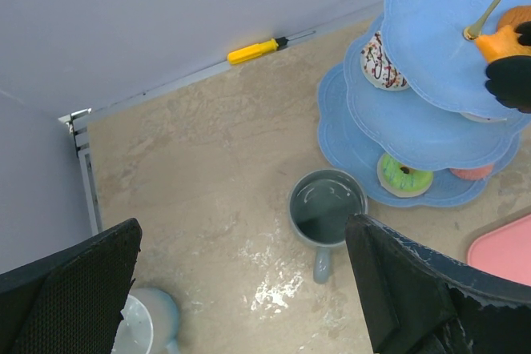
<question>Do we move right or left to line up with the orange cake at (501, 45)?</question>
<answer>right</answer>
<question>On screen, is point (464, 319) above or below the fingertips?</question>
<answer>below</answer>
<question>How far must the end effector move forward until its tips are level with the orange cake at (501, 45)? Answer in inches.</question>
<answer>4.2 in</answer>
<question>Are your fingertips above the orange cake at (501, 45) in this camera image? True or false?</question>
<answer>false</answer>
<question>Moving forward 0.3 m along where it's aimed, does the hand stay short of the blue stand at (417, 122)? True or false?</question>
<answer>false</answer>
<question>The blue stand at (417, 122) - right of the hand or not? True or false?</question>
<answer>true</answer>
